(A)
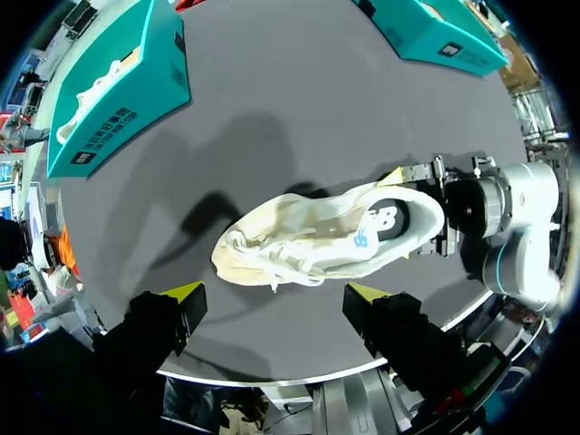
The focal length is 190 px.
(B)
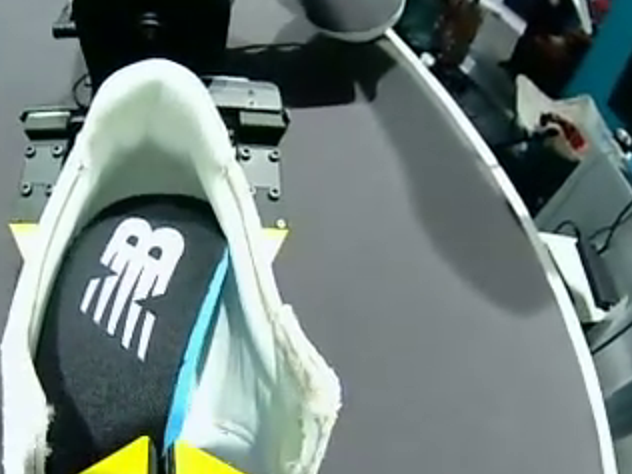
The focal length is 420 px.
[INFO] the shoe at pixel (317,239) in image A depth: 18.3 cm
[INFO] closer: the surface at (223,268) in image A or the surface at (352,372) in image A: the surface at (223,268) in image A
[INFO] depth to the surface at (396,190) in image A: 18.0 cm
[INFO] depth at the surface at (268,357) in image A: 32.1 cm
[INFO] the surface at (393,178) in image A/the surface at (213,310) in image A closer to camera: the surface at (393,178) in image A
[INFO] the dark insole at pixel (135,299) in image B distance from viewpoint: 12.6 cm
